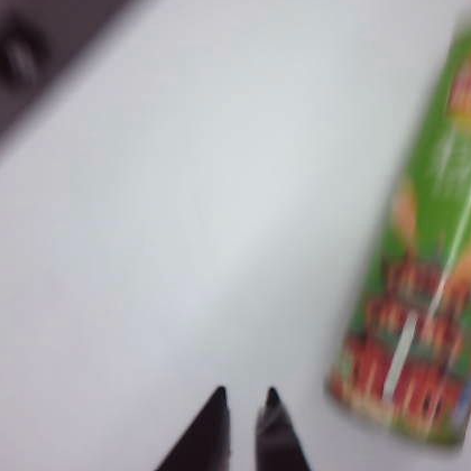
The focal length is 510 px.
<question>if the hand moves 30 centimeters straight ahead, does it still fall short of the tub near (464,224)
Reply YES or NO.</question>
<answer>NO</answer>
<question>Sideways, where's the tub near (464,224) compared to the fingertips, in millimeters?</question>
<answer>85 millimeters to the right</answer>
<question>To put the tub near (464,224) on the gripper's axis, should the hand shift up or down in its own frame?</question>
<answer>down</answer>
